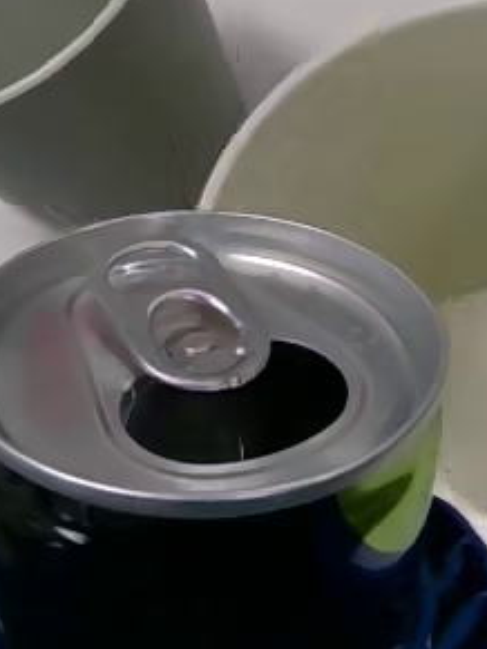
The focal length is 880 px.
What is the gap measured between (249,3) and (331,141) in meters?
0.328

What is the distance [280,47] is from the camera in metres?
0.619

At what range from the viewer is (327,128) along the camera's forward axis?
1.165 feet

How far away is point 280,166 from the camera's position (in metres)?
0.351

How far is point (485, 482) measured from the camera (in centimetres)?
47.0

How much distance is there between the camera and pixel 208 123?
0.498 meters

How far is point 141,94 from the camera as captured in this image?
0.427 metres

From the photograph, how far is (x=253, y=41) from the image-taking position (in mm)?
629

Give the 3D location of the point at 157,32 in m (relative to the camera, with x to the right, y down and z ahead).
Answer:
(-0.041, -0.140, 0.406)

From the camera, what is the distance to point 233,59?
2.065 feet

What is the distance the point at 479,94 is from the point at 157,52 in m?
0.154

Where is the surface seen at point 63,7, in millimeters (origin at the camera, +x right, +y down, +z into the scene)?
(-120, -211, 559)

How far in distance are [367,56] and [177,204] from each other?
21.4cm

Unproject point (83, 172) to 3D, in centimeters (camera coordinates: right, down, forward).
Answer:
(-8.6, -8.2, 46.3)

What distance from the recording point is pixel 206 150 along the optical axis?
0.511 metres
